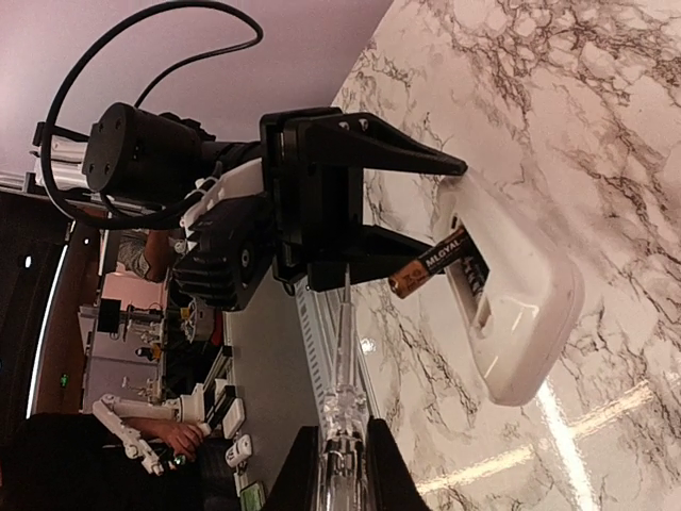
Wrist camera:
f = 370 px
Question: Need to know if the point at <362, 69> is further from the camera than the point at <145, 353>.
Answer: No

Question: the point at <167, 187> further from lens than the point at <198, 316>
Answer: No

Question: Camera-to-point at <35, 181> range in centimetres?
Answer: 34.2 centimeters

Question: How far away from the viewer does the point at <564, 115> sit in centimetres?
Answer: 22.9 centimeters

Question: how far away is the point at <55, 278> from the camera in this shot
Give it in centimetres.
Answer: 411.9 centimeters

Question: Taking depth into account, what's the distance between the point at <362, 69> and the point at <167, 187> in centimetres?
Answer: 43.3 centimeters

